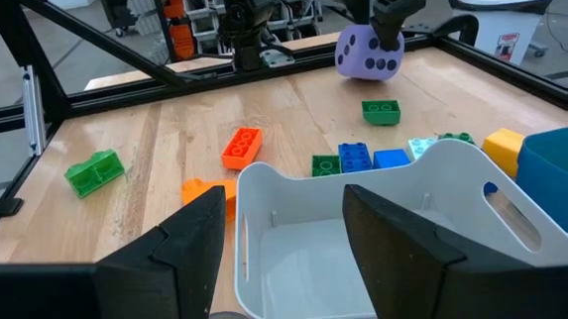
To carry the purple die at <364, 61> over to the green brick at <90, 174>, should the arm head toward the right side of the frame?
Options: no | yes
no
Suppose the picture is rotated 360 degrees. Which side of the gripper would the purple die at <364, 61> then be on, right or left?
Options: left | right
right
